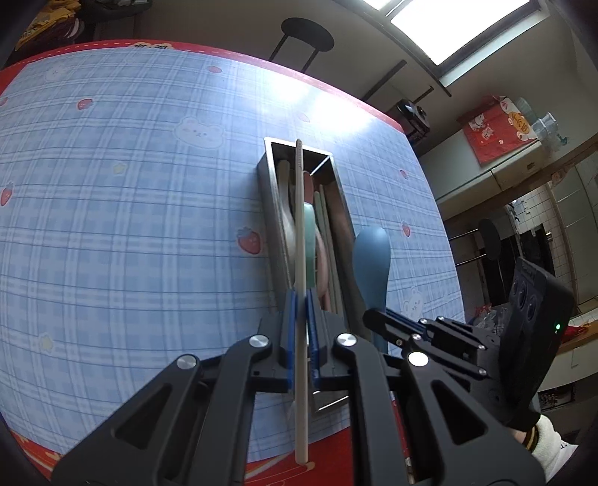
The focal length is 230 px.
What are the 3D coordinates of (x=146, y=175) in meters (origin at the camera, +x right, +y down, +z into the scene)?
(-0.159, -0.067, 0.195)

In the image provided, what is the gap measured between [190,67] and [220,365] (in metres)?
0.420

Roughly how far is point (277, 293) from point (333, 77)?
137.7 cm

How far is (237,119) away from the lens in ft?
0.932

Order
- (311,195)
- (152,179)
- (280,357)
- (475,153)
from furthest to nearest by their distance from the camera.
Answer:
(475,153) > (311,195) > (152,179) > (280,357)

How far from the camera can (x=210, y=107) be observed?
0.876 feet

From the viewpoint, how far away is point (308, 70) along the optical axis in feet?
3.448

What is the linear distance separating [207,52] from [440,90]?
5.369 ft

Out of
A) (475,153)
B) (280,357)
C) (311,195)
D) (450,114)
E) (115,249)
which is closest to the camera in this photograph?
(280,357)

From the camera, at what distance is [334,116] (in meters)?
0.417

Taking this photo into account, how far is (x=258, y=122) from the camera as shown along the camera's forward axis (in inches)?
11.87

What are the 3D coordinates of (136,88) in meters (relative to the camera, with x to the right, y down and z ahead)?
(-0.231, -0.216, 0.212)

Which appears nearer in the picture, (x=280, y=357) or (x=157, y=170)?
(x=280, y=357)

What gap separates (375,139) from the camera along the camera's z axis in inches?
18.46

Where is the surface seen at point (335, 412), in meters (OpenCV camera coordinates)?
(0.043, 0.199, 0.208)

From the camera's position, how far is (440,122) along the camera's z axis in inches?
57.74

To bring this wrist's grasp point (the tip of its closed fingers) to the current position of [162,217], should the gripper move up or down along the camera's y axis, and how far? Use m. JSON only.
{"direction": "up", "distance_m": 0.056}

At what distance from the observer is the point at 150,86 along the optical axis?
225mm

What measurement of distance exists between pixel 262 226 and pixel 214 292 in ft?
0.292

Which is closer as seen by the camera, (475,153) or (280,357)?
(280,357)

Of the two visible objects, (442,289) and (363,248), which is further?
(442,289)

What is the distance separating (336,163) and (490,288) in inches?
137.93

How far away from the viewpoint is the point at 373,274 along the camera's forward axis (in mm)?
180

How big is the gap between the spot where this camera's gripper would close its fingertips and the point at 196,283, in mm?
111

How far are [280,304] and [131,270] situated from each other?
0.474 ft

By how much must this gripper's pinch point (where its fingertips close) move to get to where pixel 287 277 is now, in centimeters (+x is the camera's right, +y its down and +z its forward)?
(-1.0, -0.2, 6.8)

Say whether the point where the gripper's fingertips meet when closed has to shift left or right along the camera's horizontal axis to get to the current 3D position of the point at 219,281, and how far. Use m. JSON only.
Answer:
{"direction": "left", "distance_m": 0.073}
